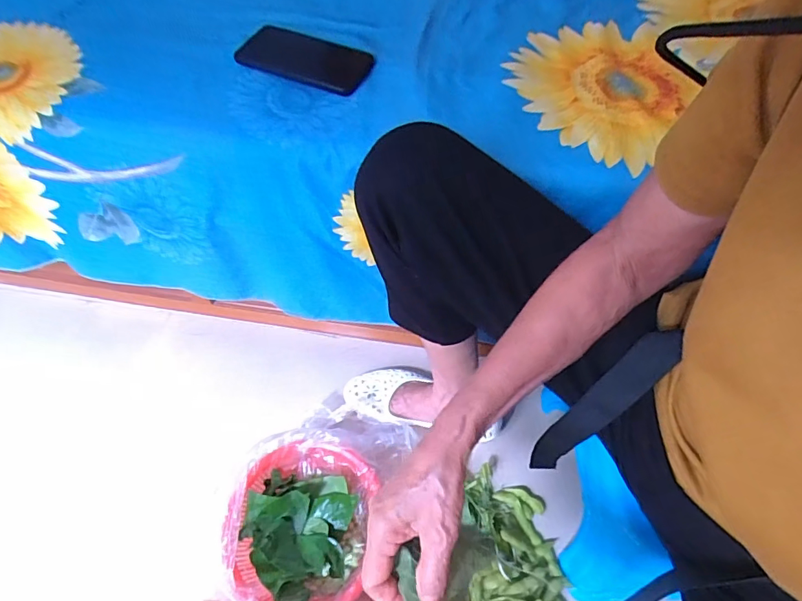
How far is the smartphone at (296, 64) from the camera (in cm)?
52.7
